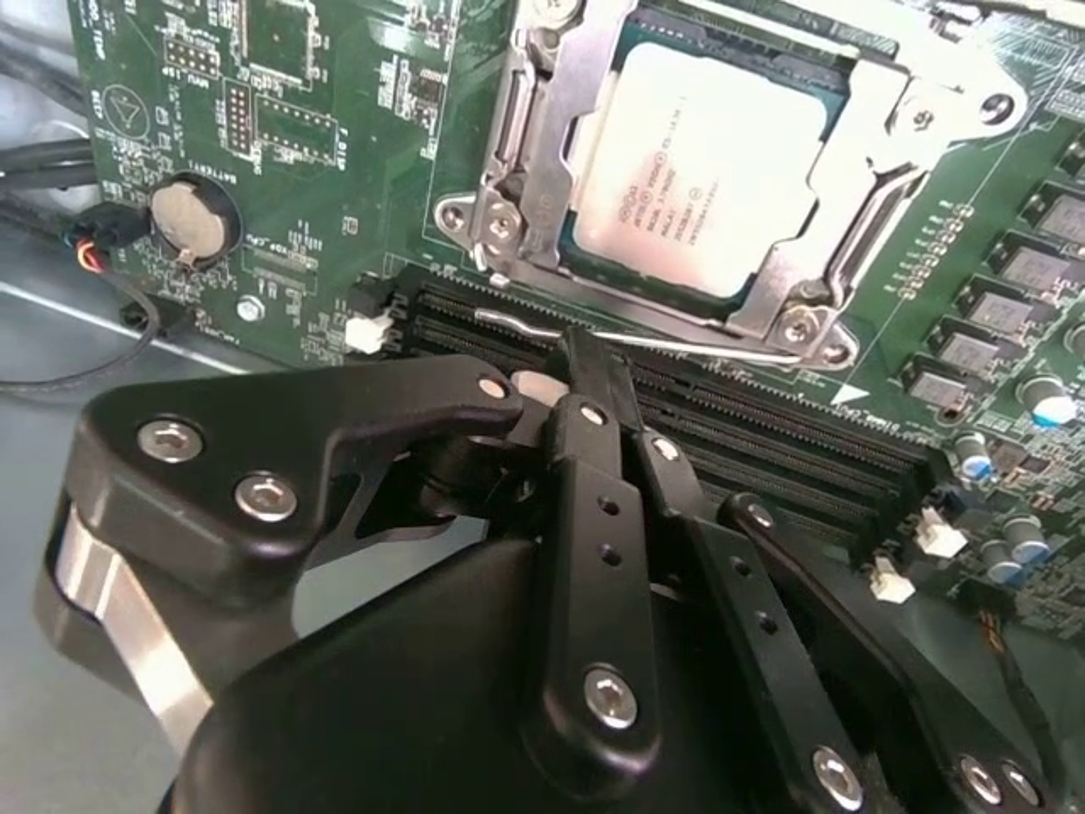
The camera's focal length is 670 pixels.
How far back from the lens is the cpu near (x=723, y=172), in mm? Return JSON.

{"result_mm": 132}

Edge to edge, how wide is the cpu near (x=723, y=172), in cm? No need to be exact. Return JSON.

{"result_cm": 4}

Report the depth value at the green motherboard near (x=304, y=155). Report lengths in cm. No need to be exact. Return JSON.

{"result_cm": 16}

